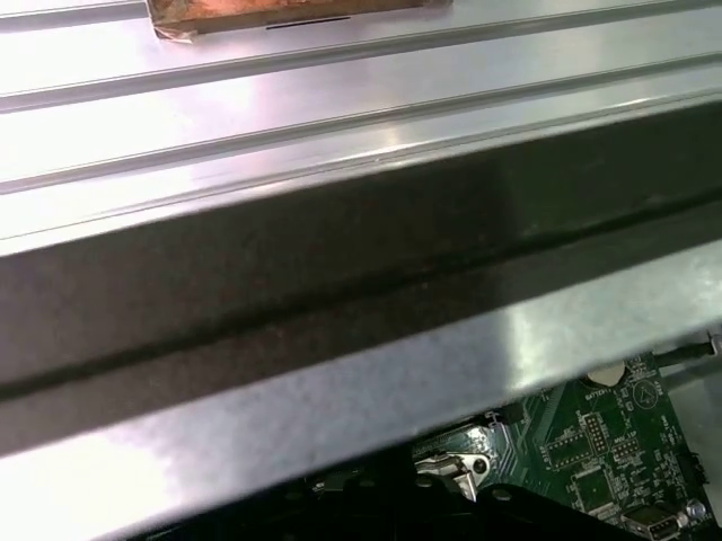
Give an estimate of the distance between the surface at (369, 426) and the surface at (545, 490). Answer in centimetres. Approx. 18.9 cm
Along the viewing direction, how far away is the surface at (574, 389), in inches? Approx. 7.7 in
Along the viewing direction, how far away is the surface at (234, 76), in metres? Approx. 0.218 m
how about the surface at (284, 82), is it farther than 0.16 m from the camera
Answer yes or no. Yes
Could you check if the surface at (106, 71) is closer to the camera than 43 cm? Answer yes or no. Yes
